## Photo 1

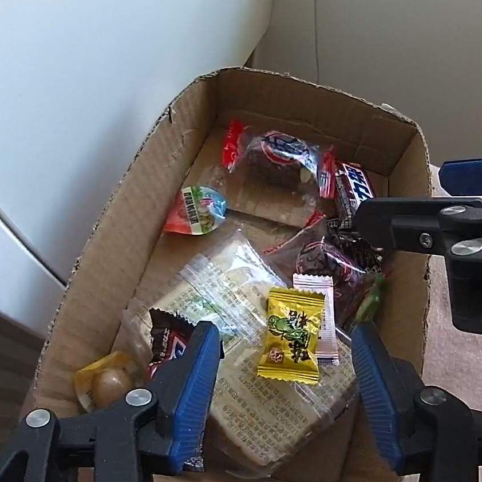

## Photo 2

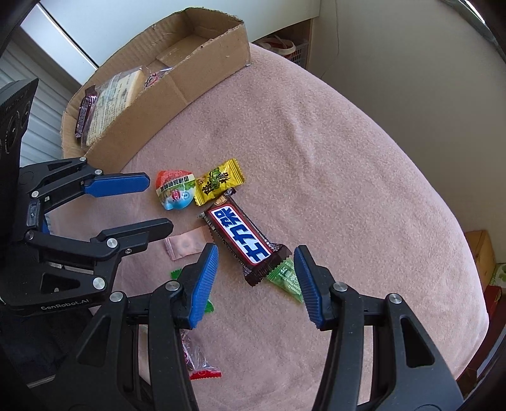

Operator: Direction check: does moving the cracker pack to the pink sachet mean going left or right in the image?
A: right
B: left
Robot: A
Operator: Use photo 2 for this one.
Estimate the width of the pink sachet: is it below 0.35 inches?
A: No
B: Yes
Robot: A
